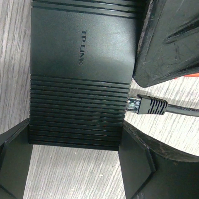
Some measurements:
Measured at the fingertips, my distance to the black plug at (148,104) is six centimetres.
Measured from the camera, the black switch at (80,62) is eleven centimetres away.
